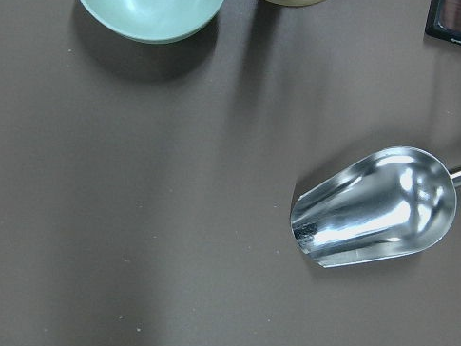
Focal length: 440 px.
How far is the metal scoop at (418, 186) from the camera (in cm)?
40.4
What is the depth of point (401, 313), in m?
0.425
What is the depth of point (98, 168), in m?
0.399
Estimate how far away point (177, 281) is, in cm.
39.9
